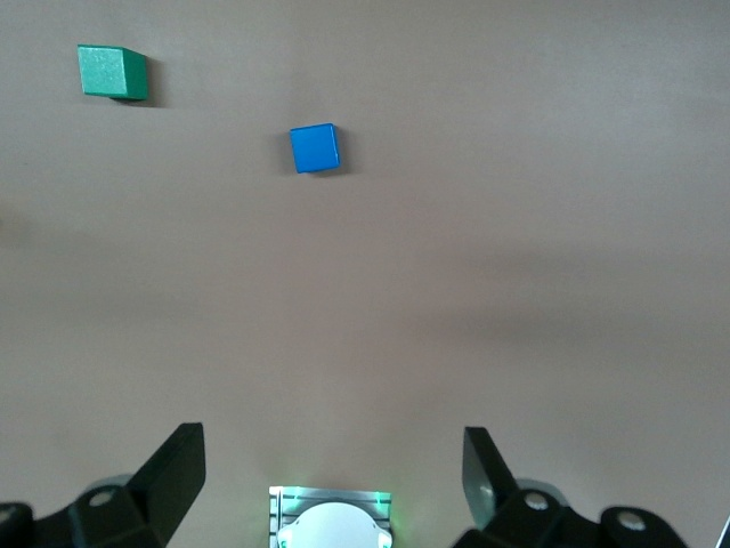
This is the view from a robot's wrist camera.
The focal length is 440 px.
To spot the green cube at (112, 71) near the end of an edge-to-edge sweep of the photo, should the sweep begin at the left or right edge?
right
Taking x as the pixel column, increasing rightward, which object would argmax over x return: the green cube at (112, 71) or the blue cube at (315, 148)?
the blue cube
